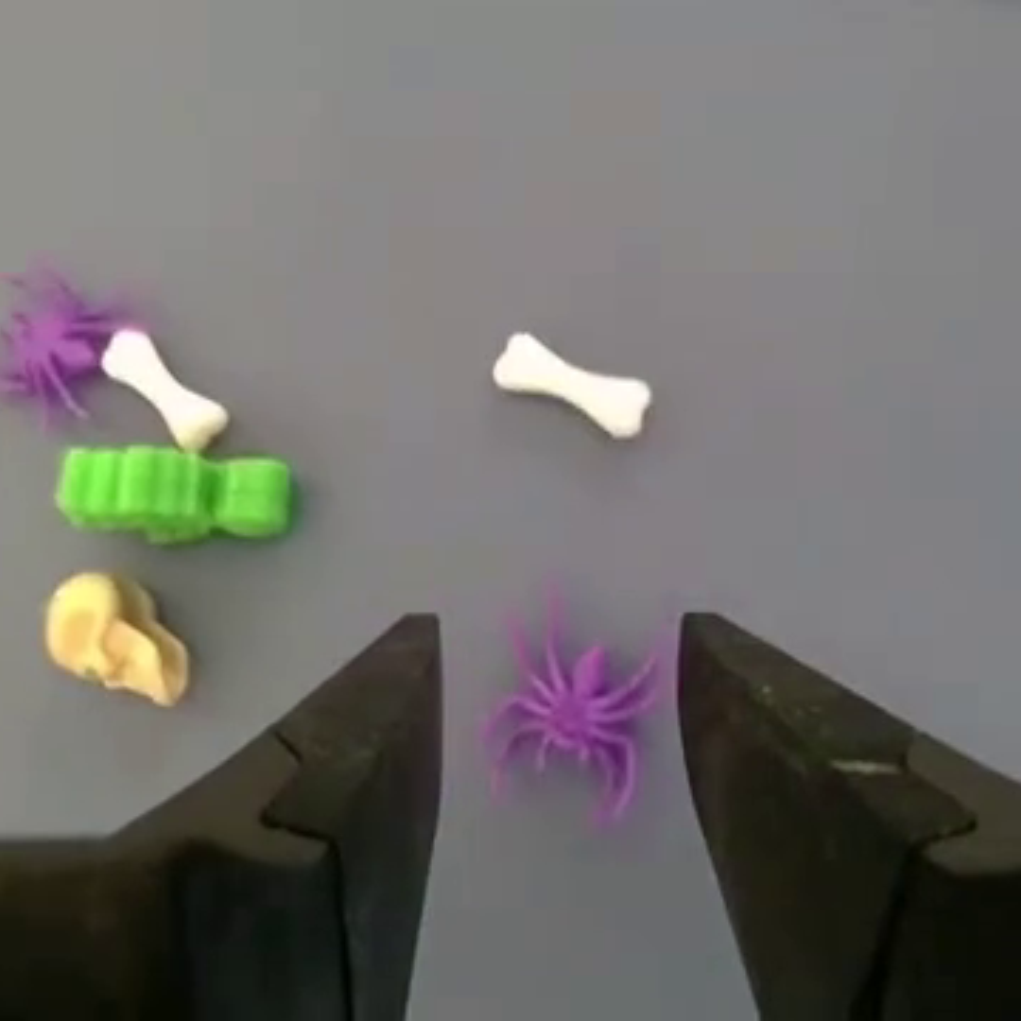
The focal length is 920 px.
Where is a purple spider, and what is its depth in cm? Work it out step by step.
Location: (60, 327)
Opposite edges: (16, 396), (75, 293)
Size in the image = √((75 − 16)² + (396 − 293)²) = 119 px
Actual size ≈ 2.1 cm
Depth = focal length × actual size ÷ size in the image = 920 × 2.1 ÷ 119 = 16.2 cm
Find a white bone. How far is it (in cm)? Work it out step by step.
Location: (531, 370)
Opposite edges: (500, 357), (642, 415)
Size in the image = √((642 − 500)² + (415 − 357)²) = 153 px
Actual size ≈ 2.4 cm
Depth = focal length × actual size ÷ size in the image = 920 × 2.4 ÷ 153 = 14.4 cm
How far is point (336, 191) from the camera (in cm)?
16.1
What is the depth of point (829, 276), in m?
0.145
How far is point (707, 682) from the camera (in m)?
0.099
